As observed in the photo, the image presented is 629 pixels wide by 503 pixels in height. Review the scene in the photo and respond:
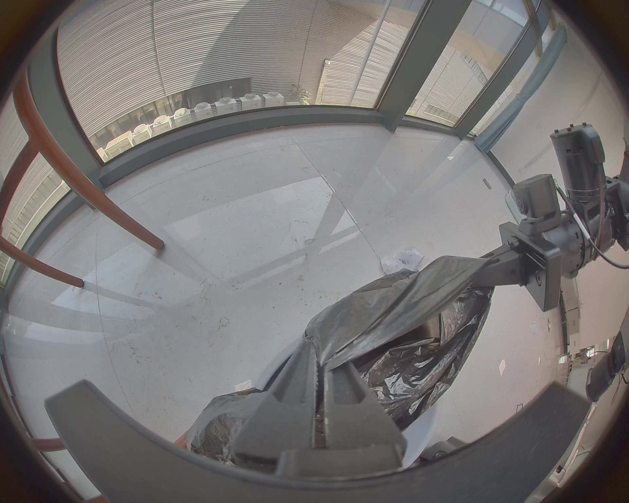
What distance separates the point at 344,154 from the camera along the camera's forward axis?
633 mm

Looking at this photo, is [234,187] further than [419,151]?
No

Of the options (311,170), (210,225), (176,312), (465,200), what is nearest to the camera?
(176,312)

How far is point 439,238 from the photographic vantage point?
0.577m

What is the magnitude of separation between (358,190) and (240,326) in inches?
21.60

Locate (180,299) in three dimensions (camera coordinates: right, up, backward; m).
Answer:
(-0.315, -0.115, -0.321)

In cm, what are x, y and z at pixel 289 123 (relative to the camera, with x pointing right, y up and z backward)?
(-11.1, 55.5, -62.4)

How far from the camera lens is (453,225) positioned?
2.079 feet

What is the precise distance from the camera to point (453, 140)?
1237mm

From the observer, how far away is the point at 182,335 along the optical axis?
0.963 ft

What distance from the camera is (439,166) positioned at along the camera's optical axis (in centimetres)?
83.0

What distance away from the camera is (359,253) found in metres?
0.469

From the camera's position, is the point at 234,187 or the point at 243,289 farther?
the point at 234,187

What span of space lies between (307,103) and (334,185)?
49.6cm

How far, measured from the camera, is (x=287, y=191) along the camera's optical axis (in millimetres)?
498

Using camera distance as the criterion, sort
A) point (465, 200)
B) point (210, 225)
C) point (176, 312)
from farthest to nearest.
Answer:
point (465, 200)
point (210, 225)
point (176, 312)

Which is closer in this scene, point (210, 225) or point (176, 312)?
point (176, 312)

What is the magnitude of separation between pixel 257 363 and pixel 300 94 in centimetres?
99.2

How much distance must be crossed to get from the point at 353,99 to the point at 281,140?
537 mm

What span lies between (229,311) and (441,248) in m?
0.729

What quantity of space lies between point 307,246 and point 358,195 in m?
0.270

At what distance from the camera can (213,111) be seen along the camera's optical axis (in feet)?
1.553

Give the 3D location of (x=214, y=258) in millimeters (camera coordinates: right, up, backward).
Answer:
(-246, -20, -377)
